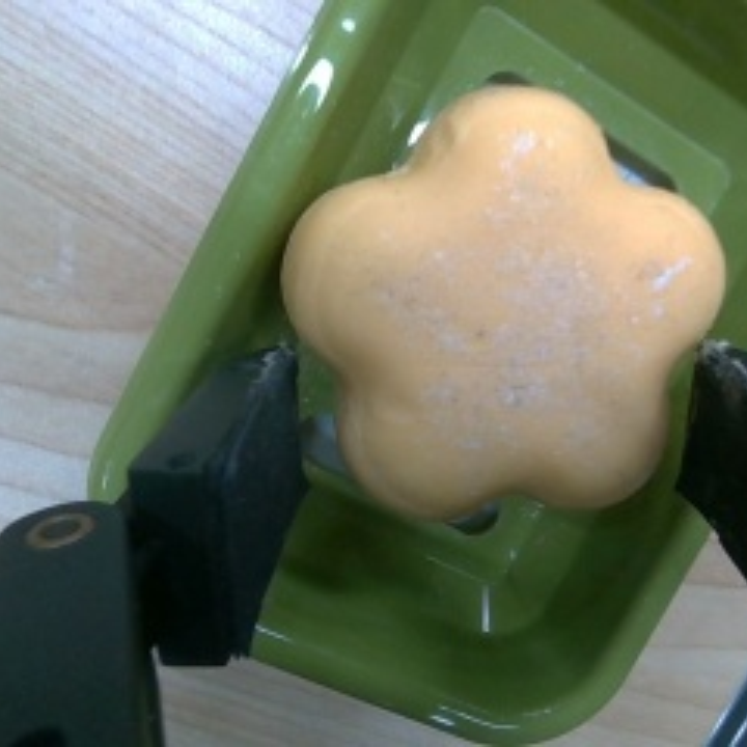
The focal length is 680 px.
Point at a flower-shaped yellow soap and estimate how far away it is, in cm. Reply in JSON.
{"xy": [505, 278], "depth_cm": 7.6}
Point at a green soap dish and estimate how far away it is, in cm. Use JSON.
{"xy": [483, 630], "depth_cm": 13.3}
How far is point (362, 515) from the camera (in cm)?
13.5
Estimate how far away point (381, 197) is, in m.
0.074
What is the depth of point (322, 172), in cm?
10.4
